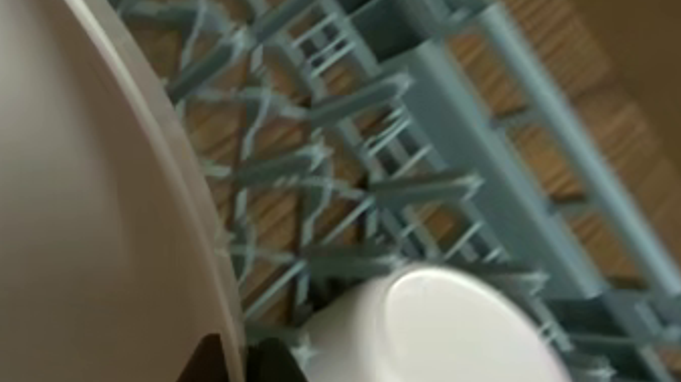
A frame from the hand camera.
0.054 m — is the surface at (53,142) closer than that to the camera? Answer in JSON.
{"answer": false}
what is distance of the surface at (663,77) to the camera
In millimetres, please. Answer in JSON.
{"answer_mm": 471}
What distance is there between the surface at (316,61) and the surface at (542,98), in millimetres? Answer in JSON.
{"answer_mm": 112}
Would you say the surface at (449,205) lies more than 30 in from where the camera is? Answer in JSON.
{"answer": false}
